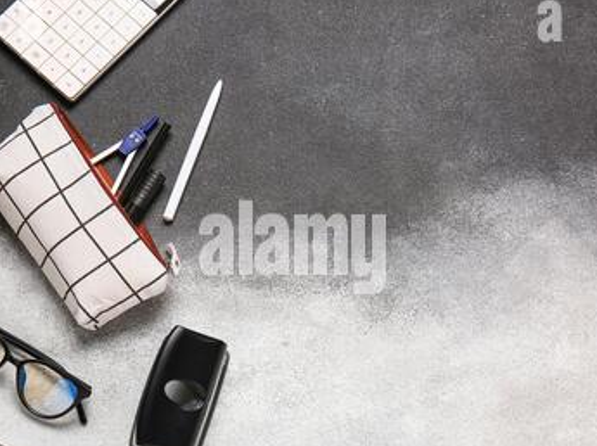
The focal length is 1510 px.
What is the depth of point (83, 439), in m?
1.463
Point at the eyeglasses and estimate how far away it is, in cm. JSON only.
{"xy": [32, 369], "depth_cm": 146.6}
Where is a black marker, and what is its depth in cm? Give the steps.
Location: (142, 166)
Edges: (121, 204), (166, 125)
Span in the image = sqrt((166 - 121)^2 + (204 - 125)^2) = 91 px
Actual span: about 9.0 cm
Depth = focal length * actual span / span in the image = 1510 * 9.0 / 91 = 149.3 cm
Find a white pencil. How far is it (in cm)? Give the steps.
Location: (192, 154)
Edges: (166, 222), (220, 80)
Span in the image = sqrt((220 - 166)^2 + (222 - 80)^2) = 152 px
Actual span: about 15.1 cm
Depth = focal length * actual span / span in the image = 1510 * 15.1 / 152 = 150.0 cm
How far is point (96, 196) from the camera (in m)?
1.444
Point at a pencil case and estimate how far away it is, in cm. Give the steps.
Location: (73, 220)
Edges: (12, 133), (134, 305)
Span in the image = sqrt((134 - 12)^2 + (305 - 133)^2) = 211 px
Actual span: about 20.1 cm
Depth = focal length * actual span / span in the image = 1510 * 20.1 / 211 = 143.8 cm
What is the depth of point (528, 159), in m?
1.526
